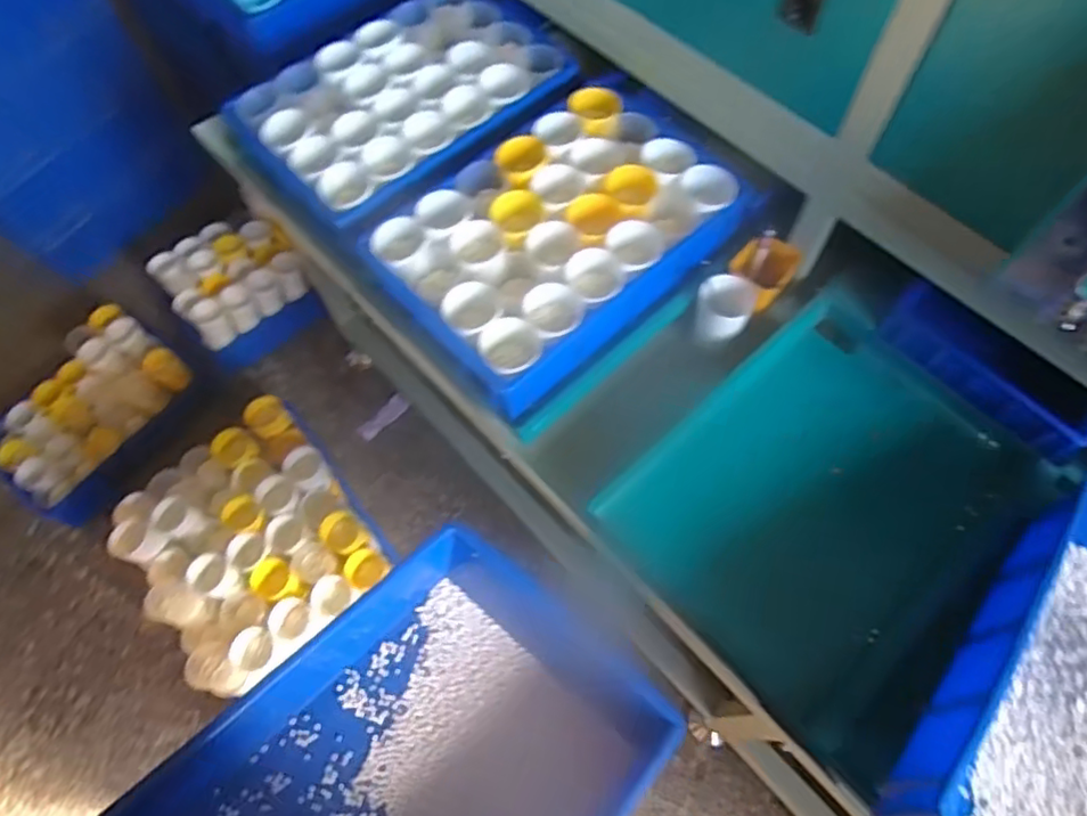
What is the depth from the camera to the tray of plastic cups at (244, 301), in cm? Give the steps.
Edges: (201, 228), (279, 346)
Real span across the line of sight ~ 30.9 cm
Span in pixels = sqrt((279 - 201)**2 + (346 - 228)**2) = 141 px
Focal length ~ 670 px
Distance = focal length * real span / span in pixels = 670 * 30.9 / 141 = 146.8 cm
